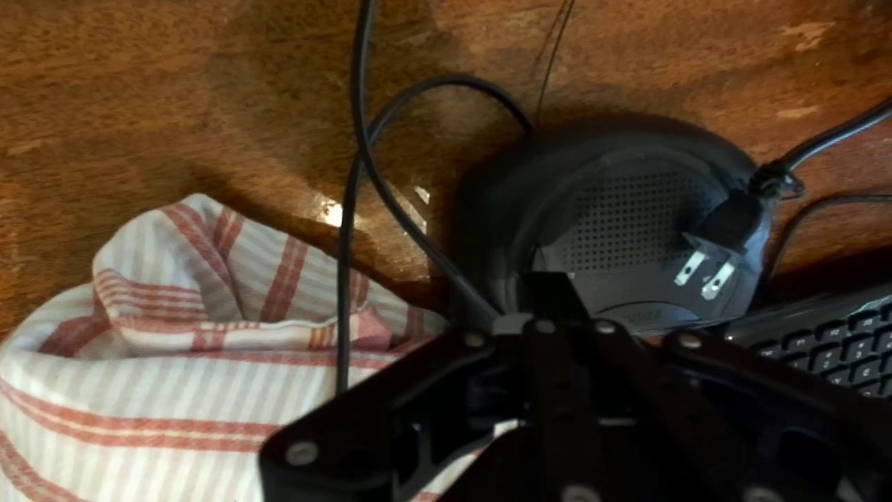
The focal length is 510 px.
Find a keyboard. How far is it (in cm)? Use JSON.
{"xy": [825, 333], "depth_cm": 25.6}
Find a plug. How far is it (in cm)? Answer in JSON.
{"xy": [720, 238], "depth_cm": 17.9}
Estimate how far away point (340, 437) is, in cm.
8.9
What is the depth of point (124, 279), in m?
0.16
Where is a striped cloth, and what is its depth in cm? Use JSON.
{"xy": [162, 364], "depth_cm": 15.1}
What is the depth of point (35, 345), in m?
0.14
